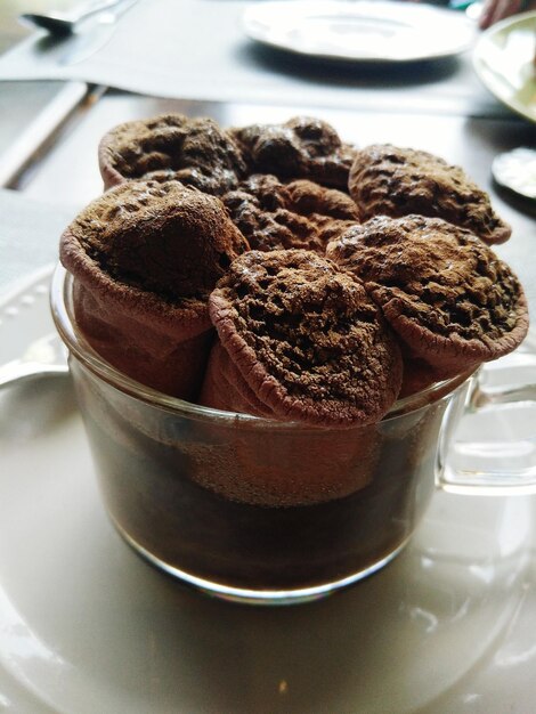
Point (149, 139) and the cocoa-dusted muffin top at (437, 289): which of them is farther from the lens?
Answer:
point (149, 139)
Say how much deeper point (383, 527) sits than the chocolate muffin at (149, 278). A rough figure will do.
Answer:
0.04 meters
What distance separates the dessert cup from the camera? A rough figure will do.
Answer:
0.25 meters
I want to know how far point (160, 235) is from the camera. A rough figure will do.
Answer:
0.24 meters
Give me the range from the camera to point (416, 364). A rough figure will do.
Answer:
0.25 meters
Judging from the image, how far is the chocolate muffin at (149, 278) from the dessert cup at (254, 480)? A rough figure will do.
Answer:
0.05 meters
